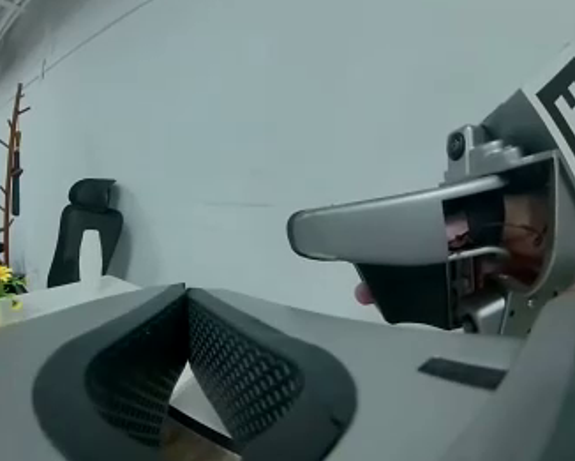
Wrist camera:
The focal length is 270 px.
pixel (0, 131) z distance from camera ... 1.913 metres.
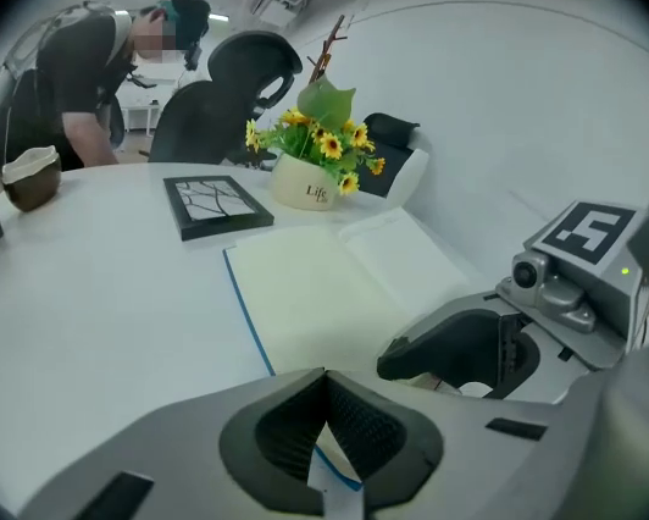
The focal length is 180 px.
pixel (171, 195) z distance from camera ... 0.188 metres.
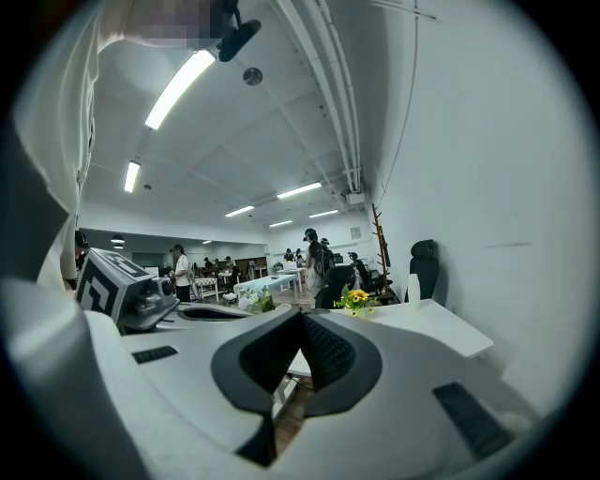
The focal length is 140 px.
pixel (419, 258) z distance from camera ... 1.058 metres.
